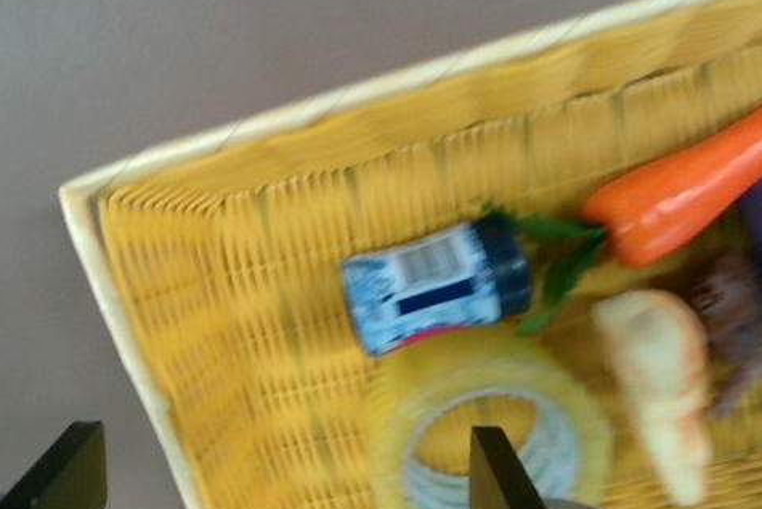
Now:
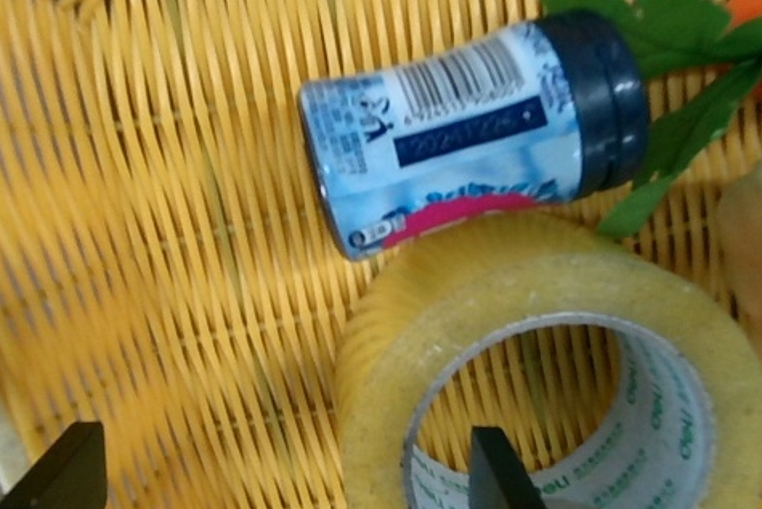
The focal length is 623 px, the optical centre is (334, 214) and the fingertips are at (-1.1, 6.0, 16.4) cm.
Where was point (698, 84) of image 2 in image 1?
[569, 249]
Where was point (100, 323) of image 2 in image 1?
[221, 390]
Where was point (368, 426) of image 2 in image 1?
[383, 452]
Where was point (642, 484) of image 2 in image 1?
[545, 478]
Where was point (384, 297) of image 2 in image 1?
[390, 378]
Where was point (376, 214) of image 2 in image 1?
[386, 339]
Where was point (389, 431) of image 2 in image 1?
[395, 454]
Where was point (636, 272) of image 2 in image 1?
[531, 365]
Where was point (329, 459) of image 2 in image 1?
[357, 466]
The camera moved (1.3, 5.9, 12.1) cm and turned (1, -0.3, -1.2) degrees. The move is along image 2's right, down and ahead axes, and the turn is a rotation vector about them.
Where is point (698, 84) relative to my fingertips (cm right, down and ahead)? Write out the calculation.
Match in image 1: (569, 249)
Lens distortion: small
Without the rotation = (569, 249) rotated by (-1, 0.3, 1.2) degrees = (572, 265)
Disparity in y = 265 - 84 = 181 px
Pixels from centre = 265 - 214 = 51 px
Depth = (focal length · move down - pixels from centre · move ahead) / disparity = (623 · 5.9 - 51 · 12.1) / 181 = (3675.7 - 617.1) / 181 = 3058.6 / 181 = 16.9 cm
Right of the camera = (x - centre x) · depth / focal length = (698 - 334) · 16.9 / 623 = 9.9 cm
Down from the camera = (y - centre y) · depth / focal length = (84 - 214) · 16.9 / 623 = -3.5 cm
From the fingertips = (right, down, depth) - fingertips = (9.9, -3.5, 16.9) - (-1.1, 6.0, 16.4) = (11.0, -9.5, 0.5) cm
Is that point where the fingertips would close? no
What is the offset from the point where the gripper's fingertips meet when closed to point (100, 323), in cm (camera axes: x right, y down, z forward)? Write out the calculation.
Match in image 1: (221, 390)
Lens distortion: small
Without the rotation = (221, 390) rotated by (-1, 0.3, 1.2) degrees = (220, 399)
Disparity in x = 220 - 100 = 120 px
Pixels from centre = 220 - 334 = -114 px
Depth = (focal length · move right - pixels from centre · move ahead) / disparity = (623 · 1.3 - (-114) · 12.1) / 120 = (809.9 - (-1379.4)) / 120 = 2189.3 / 120 = 18.2 cm
Right of the camera = (x - centre x) · depth / focal length = (100 - 334) · 18.2 / 623 = -6.8 cm
Down from the camera = (y - centre y) · depth / focal length = (323 - 214) · 18.2 / 623 = 3.2 cm
From the fingertips = (right, down, depth) - fingertips = (-6.8, 3.2, 18.2) - (-1.1, 6.0, 16.4) = (-5.7, -2.8, 1.8) cm
Is that point where the fingertips would close? no
